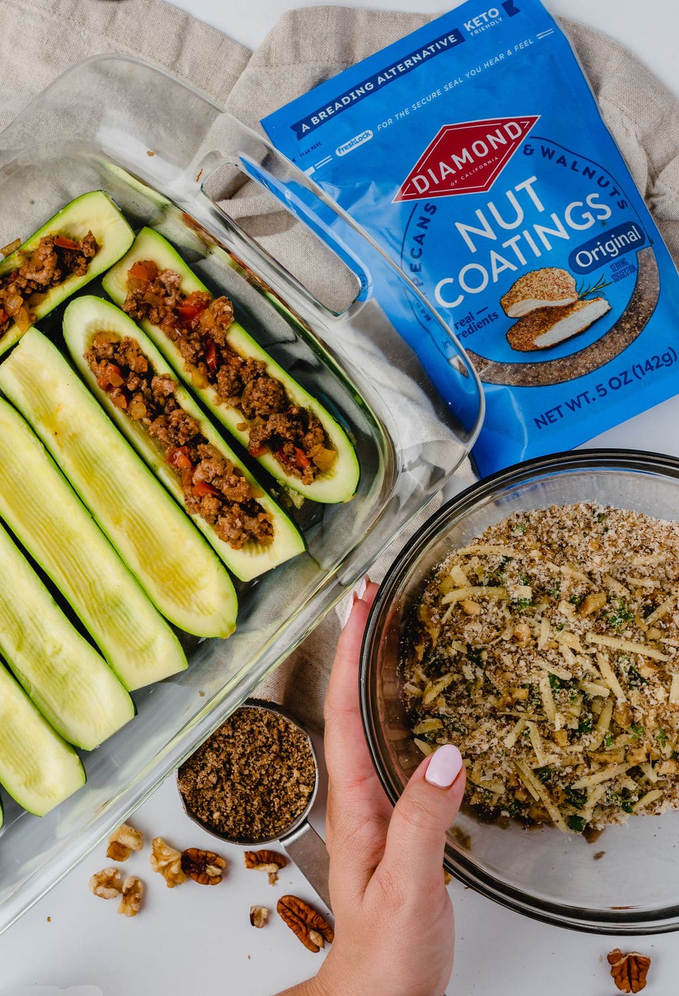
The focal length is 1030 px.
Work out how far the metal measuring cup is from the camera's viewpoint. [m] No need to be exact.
Approx. 0.48 metres.
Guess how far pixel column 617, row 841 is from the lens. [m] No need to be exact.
Approx. 0.44 metres.
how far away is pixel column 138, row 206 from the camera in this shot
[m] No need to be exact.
Approx. 0.47 metres.
